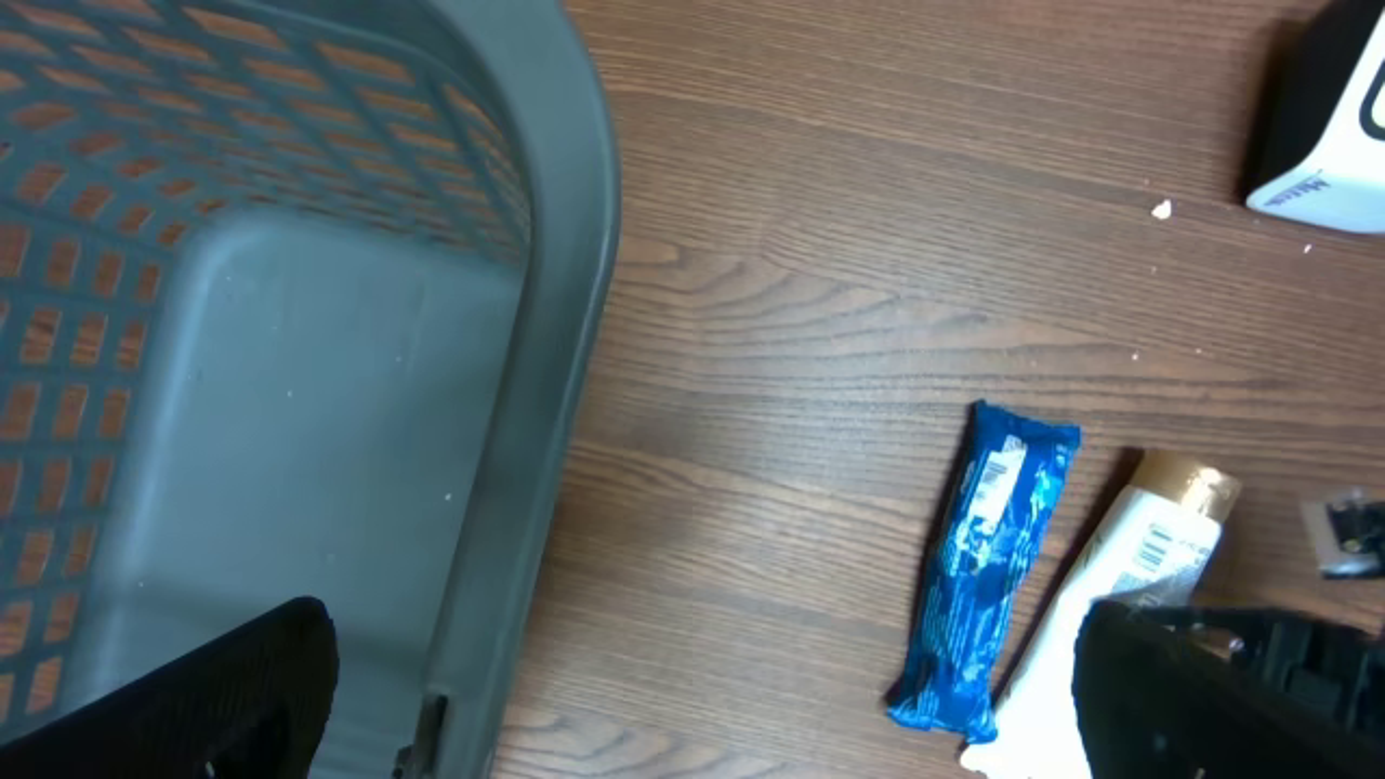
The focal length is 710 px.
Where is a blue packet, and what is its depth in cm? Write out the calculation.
Pixel: (1022, 453)
Edges: (938, 728), (1027, 421)
Span in the image = sqrt((1027 - 938)^2 + (728 - 421)^2) = 320 px
Actual span ≈ 17.9 cm
Depth = focal length * actual span / span in the image = 710 * 17.9 / 320 = 39.7 cm
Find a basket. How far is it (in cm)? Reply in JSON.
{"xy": [310, 176], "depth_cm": 32.7}
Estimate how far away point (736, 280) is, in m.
0.416
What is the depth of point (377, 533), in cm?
41.1
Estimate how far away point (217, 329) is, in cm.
41.2
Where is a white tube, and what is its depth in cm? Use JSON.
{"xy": [1152, 544], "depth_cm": 37.2}
